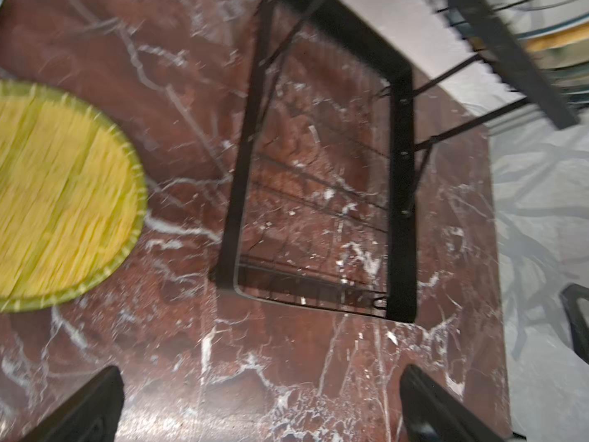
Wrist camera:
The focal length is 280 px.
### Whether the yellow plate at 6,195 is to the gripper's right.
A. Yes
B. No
B

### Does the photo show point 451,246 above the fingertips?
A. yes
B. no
A

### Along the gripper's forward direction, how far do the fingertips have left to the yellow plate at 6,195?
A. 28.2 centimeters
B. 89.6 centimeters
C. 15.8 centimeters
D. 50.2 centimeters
C

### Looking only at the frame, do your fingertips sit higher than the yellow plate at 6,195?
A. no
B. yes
A

